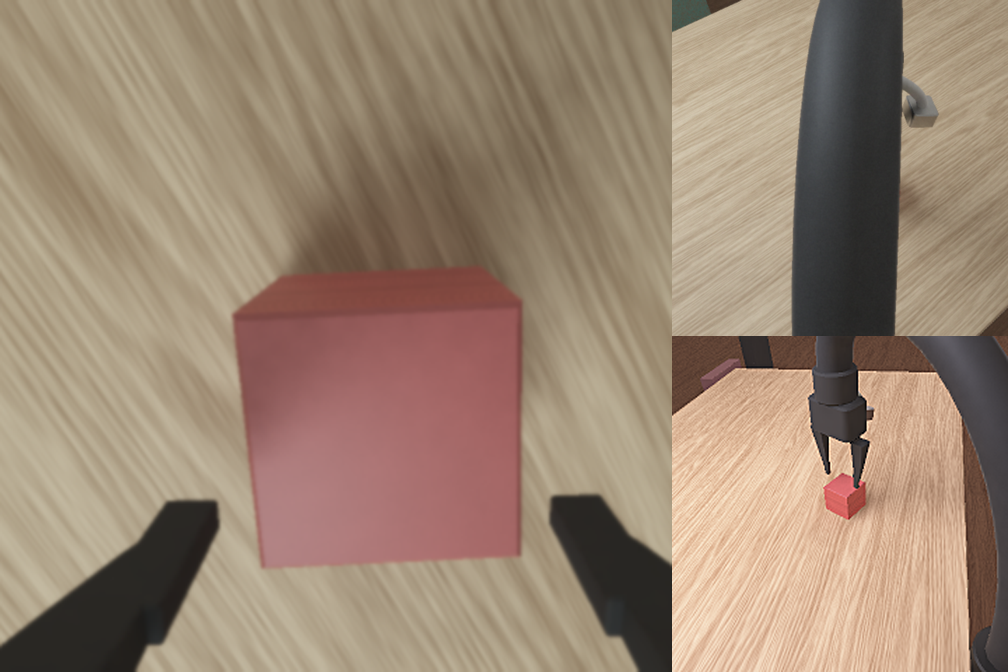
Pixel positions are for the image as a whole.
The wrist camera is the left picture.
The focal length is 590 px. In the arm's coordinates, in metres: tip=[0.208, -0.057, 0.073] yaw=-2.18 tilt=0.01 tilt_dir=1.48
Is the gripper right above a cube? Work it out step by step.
Cube: at (383, 416)
Going straight down, the gripper lands at: (385, 474)
Offset right in the image ≈ -0.001 m
Offset up in the image ≈ 0.014 m
Image right, in the arm's axes = (cos(yaw), sin(yaw)) = (cos(-2.18), sin(-2.18)) = (-0.572, -0.820)
Image up, in the arm's axes = (-sin(yaw), cos(yaw)) = (0.820, -0.572)
Move = offset right * image right + offset up * image up = -0.001 * (-0.572, -0.820) + 0.014 * (0.820, -0.572) = (0.012, -0.007) m
Target = tip + move = (0.208, -0.057) + (0.012, -0.007) = (0.220, -0.064) m
Length of the move = sqrt(0.012^2 + (-0.007)^2) = 0.014 m
Lined up (within 0.02 m)? 0.014 < 0.02, so yes
